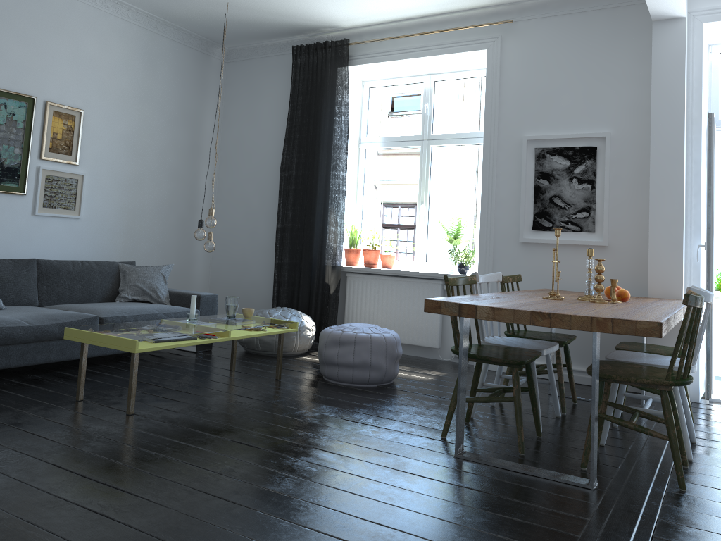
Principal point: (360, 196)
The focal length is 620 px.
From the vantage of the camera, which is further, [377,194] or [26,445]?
[377,194]

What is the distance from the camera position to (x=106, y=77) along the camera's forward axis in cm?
574

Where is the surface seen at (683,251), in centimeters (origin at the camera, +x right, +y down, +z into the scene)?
(227, 39, 436)

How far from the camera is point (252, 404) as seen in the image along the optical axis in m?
3.60

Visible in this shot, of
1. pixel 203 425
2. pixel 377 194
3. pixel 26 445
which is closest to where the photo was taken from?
pixel 26 445

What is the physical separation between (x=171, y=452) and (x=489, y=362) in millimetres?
1563

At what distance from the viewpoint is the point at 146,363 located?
15.1ft

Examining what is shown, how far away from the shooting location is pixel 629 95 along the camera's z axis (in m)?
4.84

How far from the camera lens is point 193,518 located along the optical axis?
2081mm

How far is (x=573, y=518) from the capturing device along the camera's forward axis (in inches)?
89.3

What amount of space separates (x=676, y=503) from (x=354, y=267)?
372 cm

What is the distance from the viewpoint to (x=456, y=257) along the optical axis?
218 inches

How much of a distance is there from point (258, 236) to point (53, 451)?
4.01 m

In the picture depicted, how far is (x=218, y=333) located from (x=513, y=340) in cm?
180

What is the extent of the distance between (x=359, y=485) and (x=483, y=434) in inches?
41.0

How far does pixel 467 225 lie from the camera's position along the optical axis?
19.4 feet

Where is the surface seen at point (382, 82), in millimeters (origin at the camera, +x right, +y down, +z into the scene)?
(235, -1211, 6561)

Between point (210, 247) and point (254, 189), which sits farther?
point (254, 189)

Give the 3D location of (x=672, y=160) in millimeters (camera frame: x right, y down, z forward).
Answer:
(2240, -256, 4458)

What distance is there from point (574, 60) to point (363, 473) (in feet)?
12.5

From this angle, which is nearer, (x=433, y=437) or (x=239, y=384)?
(x=433, y=437)

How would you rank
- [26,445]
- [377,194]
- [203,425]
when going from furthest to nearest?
[377,194] > [203,425] > [26,445]

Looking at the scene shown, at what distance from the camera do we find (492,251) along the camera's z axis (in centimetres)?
525
